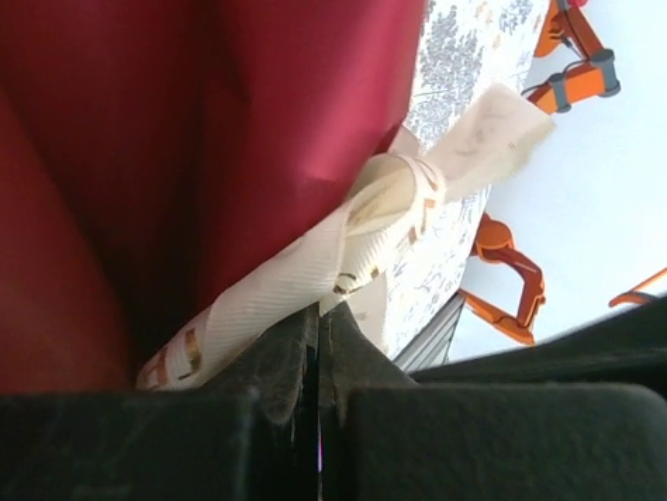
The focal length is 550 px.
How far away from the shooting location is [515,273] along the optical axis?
0.766 meters

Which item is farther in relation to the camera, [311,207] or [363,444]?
[311,207]

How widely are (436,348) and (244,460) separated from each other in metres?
0.747

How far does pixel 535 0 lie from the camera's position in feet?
1.722

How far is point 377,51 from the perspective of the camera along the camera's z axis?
0.108 meters

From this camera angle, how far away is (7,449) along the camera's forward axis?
0.032 m

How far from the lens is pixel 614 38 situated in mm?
629

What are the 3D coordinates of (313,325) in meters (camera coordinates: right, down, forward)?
(-0.004, 0.015, 0.111)

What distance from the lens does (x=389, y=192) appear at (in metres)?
0.115

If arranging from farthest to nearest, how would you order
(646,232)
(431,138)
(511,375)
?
(646,232) > (431,138) > (511,375)

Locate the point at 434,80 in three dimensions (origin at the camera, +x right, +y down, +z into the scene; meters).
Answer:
(0.068, -0.114, 0.368)

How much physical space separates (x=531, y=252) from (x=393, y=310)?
0.331 metres

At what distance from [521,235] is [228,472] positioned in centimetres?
75.9

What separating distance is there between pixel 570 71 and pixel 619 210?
18.0 centimetres

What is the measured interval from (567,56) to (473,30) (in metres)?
0.321

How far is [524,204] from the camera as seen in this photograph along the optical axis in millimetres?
732

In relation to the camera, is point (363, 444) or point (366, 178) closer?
point (363, 444)

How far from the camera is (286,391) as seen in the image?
3.05 inches

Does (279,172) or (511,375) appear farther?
(511,375)

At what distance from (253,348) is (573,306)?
0.724m

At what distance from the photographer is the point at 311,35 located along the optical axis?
0.102 m

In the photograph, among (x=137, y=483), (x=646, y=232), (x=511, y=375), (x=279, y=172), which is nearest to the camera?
(x=137, y=483)

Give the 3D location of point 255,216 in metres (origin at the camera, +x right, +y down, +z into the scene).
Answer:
(-0.016, -0.007, 0.113)
